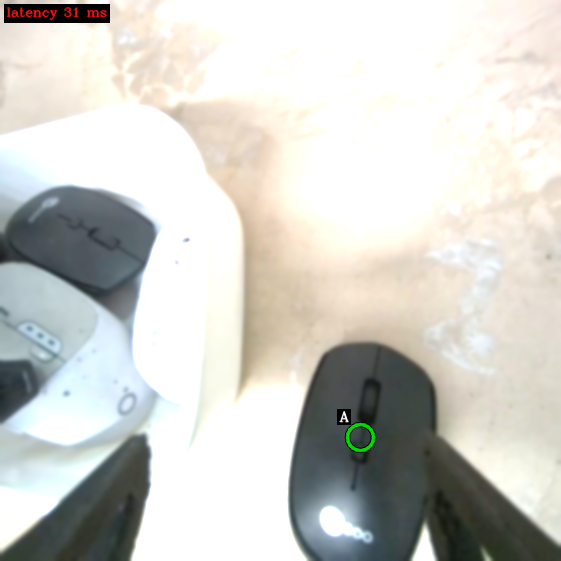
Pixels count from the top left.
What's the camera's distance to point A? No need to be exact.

~13 cm

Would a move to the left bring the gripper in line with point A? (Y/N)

N

